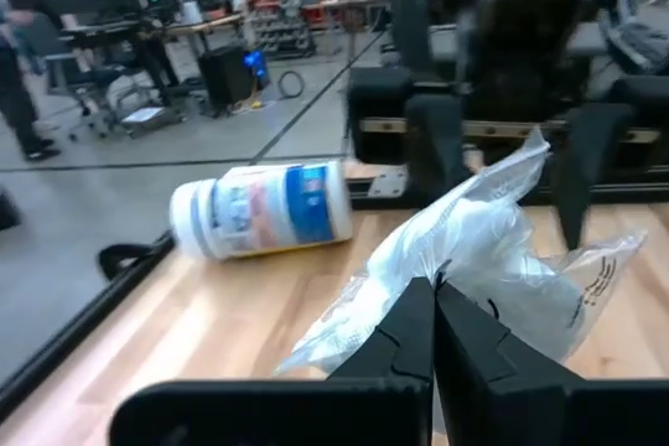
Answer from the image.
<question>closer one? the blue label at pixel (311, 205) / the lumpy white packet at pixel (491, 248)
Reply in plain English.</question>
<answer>Checking the blue label at pixel (311, 205) against the lumpy white packet at pixel (491, 248), the one with less depth is the lumpy white packet.</answer>
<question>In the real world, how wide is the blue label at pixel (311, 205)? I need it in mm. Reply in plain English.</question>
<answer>To grasp the blue label at pixel (311, 205), the gripper must open about 48mm.</answer>
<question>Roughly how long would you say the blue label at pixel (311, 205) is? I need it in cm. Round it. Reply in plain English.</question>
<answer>In the real world, the longest dimension of the blue label at pixel (311, 205) is about 9cm.</answer>
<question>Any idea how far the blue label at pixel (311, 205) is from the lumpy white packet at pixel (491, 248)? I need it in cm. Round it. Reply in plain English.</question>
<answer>The direct distance between the blue label at pixel (311, 205) and the lumpy white packet at pixel (491, 248) works out to 40cm.</answer>
